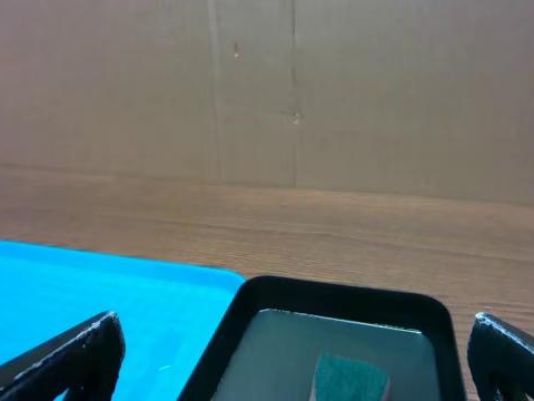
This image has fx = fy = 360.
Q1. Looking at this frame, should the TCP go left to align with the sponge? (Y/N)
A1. N

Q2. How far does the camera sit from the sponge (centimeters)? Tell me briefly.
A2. Approximately 25.5cm.

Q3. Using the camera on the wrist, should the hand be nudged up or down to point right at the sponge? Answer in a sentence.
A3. The answer is down.

